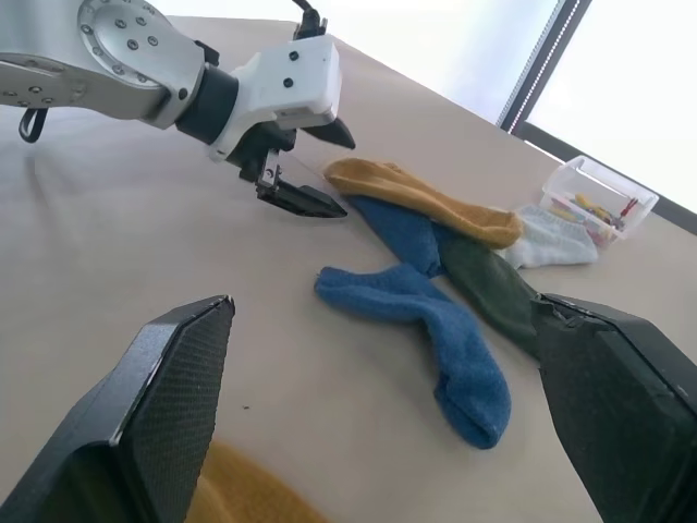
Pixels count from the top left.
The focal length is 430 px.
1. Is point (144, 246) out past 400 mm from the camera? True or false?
false
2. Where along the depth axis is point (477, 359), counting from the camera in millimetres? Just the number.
250
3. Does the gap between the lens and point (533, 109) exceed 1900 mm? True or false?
false
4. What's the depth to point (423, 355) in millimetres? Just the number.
275
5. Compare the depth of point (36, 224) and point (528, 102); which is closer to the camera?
point (36, 224)
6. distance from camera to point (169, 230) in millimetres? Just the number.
298
